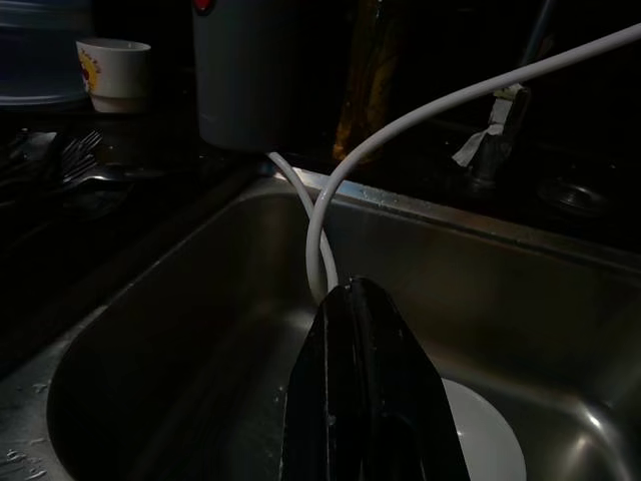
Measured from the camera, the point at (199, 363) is 421 mm away.
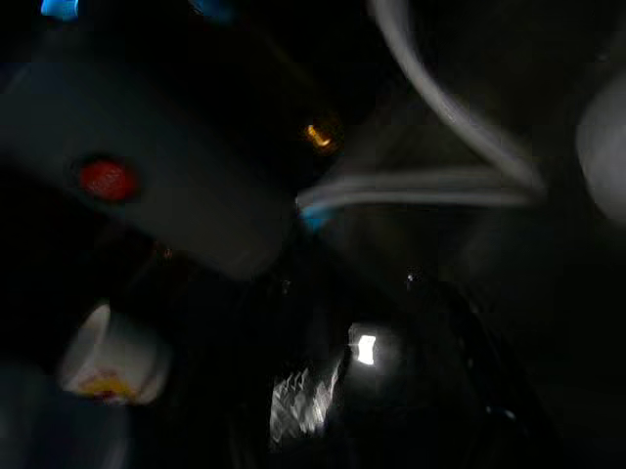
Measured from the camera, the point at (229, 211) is 334 mm away.
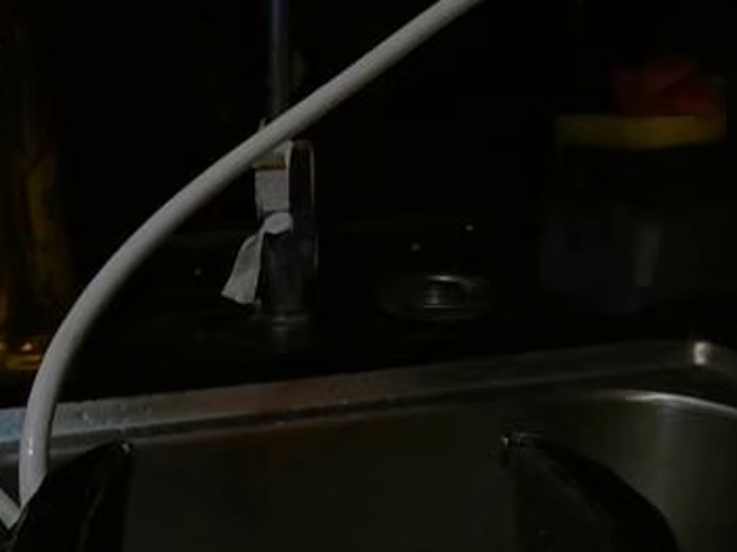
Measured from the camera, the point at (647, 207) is 547 mm away.
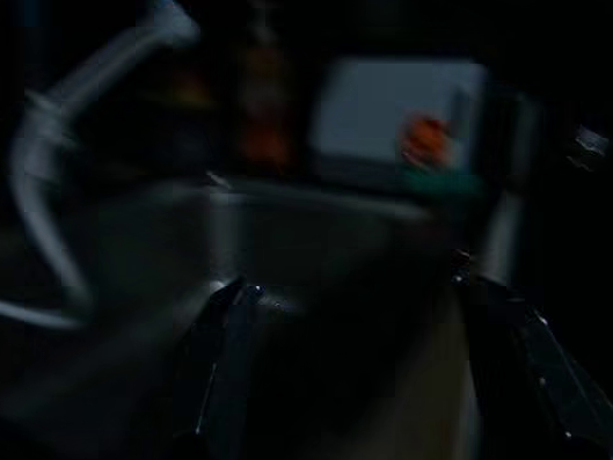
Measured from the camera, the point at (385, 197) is 704 mm away.
